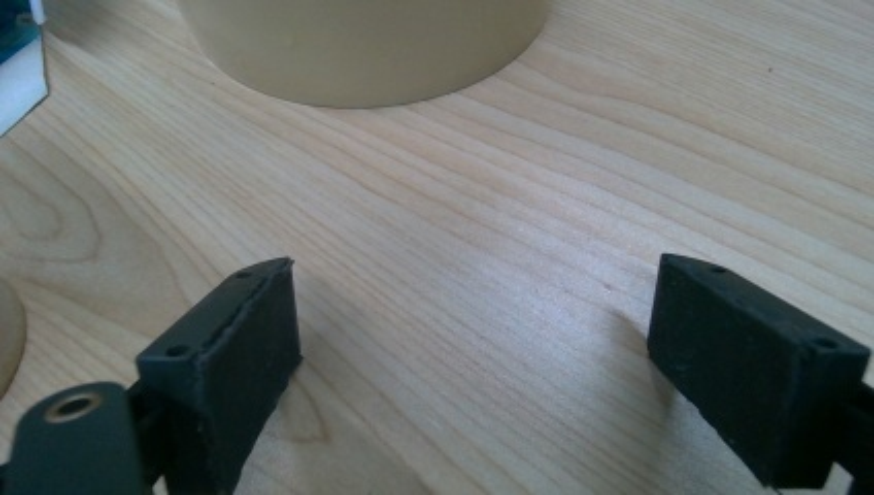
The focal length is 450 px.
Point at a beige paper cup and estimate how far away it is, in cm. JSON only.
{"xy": [320, 52], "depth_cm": 11.8}
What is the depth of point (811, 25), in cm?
15.5
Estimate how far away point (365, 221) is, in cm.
11.7
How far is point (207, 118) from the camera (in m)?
0.13
